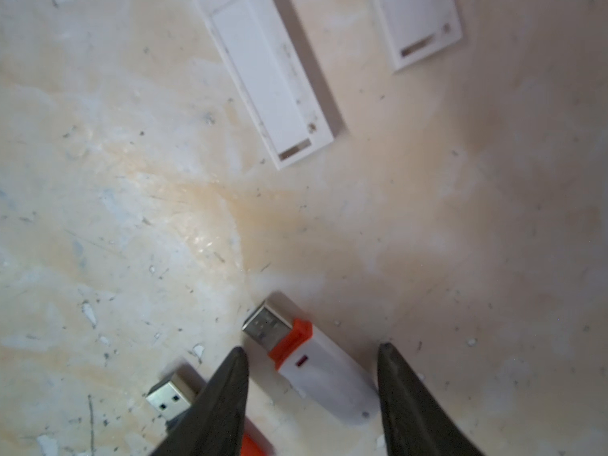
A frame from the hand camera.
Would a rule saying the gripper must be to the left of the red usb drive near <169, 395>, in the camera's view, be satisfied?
no
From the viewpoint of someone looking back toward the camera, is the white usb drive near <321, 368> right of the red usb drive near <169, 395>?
no
